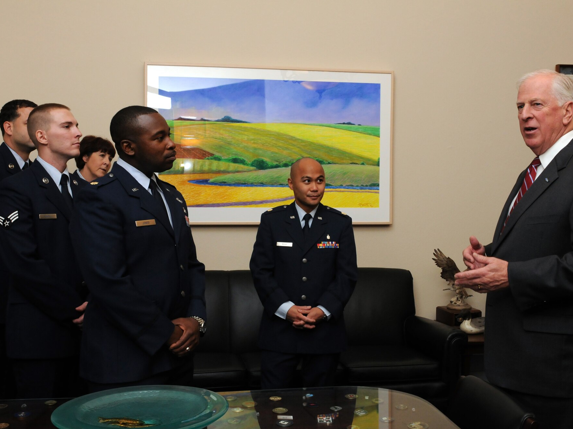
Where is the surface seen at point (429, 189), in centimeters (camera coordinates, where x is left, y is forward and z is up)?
(-110, 411, 19)

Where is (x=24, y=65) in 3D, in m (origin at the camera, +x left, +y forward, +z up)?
(1.80, 3.66, 1.03)

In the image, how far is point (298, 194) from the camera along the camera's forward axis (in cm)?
277

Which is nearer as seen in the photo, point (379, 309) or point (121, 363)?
point (121, 363)

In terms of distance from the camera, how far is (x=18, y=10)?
3.65 metres

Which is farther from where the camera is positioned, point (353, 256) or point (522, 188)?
point (353, 256)

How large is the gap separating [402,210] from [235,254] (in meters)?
1.32

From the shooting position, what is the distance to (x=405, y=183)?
13.4 ft

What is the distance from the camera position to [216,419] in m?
1.20

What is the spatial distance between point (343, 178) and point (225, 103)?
1.03m

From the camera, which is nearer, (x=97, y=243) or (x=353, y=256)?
(x=97, y=243)

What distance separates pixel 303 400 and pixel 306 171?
1.39m

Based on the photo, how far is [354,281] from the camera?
2.74 meters

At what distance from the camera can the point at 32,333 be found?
2207mm

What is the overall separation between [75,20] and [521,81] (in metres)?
3.01

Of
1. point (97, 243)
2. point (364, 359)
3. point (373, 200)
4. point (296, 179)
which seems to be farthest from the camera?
point (373, 200)

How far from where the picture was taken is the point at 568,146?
1932 millimetres

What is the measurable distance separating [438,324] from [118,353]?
2382 millimetres

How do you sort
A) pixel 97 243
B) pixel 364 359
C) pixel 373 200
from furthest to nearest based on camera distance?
pixel 373 200 > pixel 364 359 > pixel 97 243

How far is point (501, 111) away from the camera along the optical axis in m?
4.17

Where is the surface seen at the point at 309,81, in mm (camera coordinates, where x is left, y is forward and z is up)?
(-169, 3967, 989)

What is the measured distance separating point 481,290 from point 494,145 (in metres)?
2.51

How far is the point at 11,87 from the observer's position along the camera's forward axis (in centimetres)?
364
